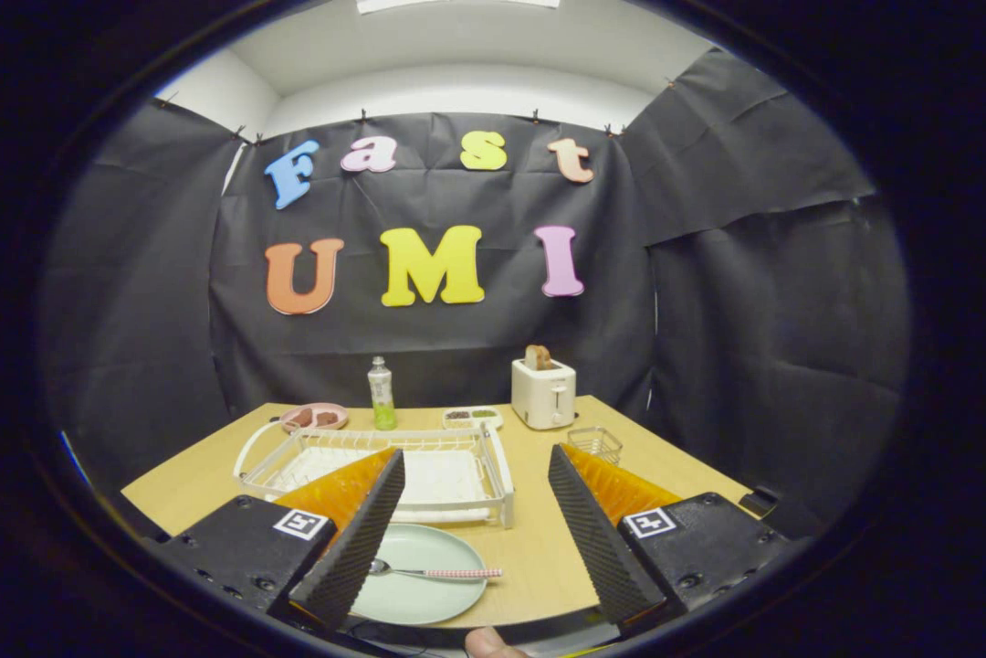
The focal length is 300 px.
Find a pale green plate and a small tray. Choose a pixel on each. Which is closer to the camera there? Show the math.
Pale green plate: at (420, 549), depth ≈ 26.1 cm
Small tray: at (460, 417), depth ≈ 77.2 cm
Comparison: 26.1 < 77.2
Answer: pale green plate
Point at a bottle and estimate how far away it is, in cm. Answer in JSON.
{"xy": [380, 376], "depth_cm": 70.4}
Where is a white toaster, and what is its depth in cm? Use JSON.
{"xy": [541, 389], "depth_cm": 67.6}
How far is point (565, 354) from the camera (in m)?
1.04
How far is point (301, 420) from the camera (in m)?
0.67
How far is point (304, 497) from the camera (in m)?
0.08
